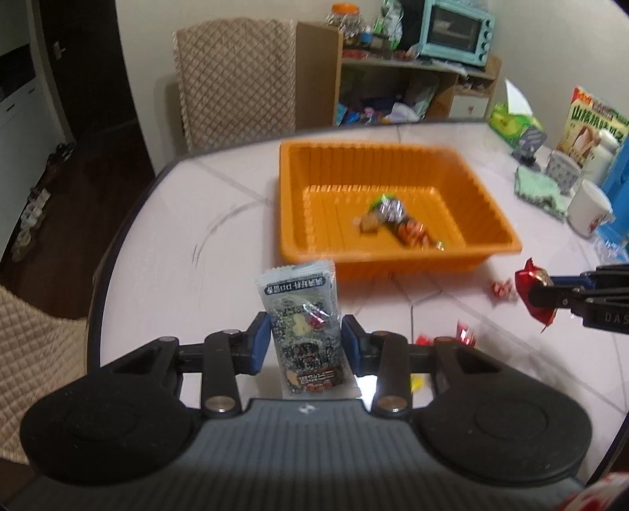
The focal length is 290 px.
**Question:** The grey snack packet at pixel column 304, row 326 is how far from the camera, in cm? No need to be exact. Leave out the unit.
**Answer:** 15

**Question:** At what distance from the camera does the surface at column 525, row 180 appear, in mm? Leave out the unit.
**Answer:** 459

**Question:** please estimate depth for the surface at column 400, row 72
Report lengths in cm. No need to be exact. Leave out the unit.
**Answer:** 129

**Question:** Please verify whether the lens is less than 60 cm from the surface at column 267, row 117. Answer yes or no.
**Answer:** no

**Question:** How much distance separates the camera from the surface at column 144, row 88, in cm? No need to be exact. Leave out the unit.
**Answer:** 98

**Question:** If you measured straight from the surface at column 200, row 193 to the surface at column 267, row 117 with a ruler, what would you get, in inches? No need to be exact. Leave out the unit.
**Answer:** 30

